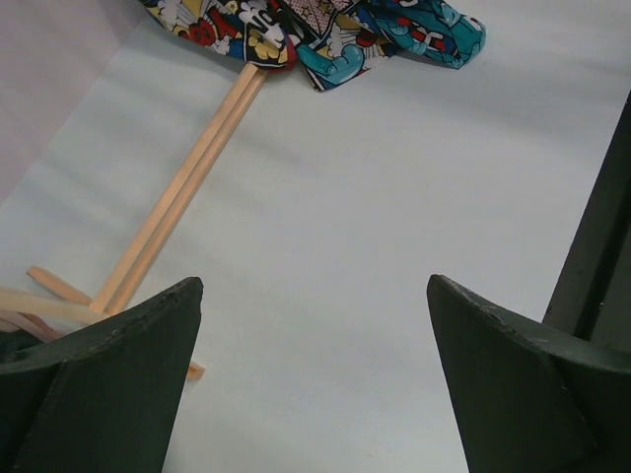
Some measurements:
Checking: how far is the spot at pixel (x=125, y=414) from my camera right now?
3.5 in
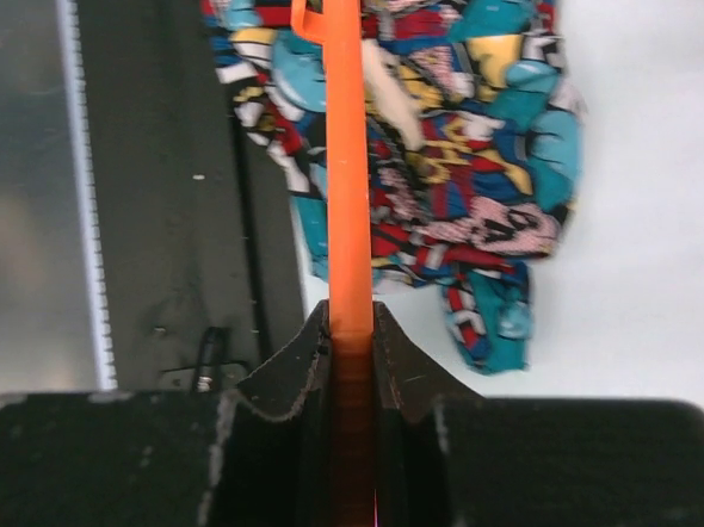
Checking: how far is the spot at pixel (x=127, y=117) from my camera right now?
14.9 in
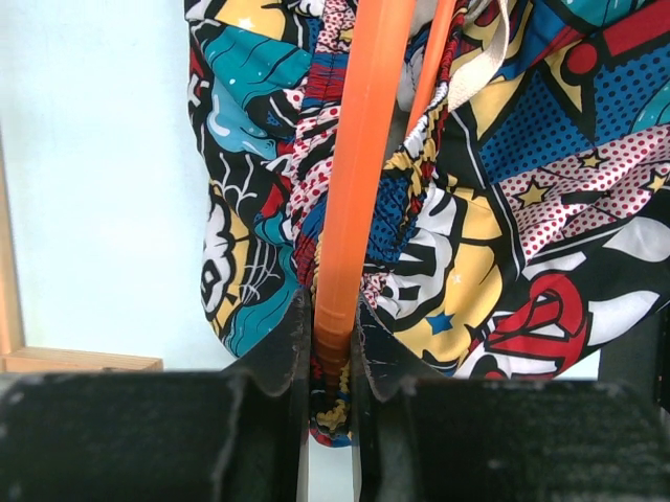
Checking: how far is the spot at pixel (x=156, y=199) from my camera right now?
11.2 in
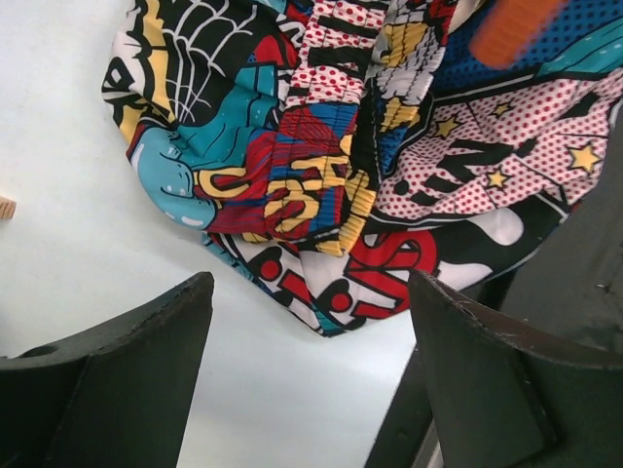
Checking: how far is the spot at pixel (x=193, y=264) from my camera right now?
10.0 in
